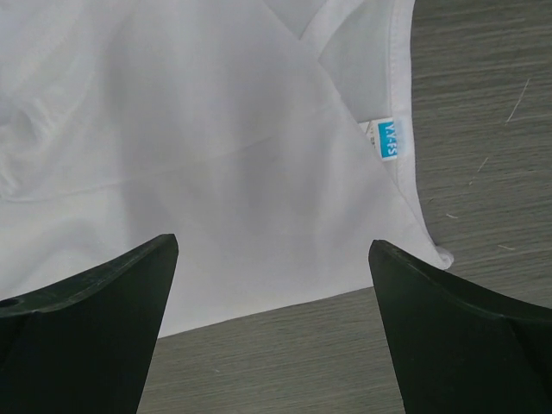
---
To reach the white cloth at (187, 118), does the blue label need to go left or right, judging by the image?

left

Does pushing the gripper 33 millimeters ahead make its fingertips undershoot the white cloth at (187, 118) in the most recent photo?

yep

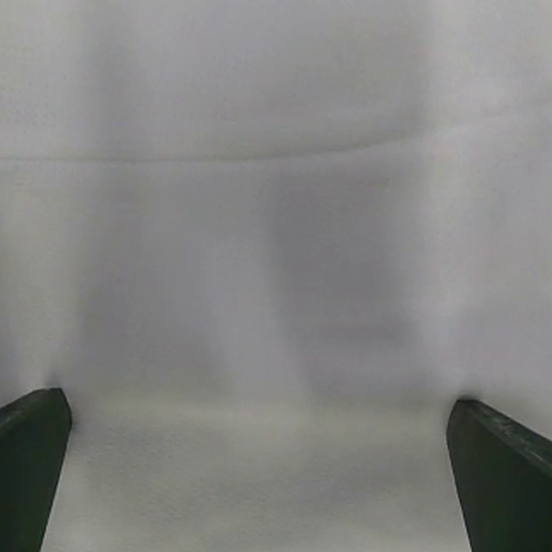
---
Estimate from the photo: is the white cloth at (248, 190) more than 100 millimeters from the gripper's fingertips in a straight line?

nope

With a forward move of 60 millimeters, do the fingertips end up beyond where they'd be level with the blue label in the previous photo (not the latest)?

nope

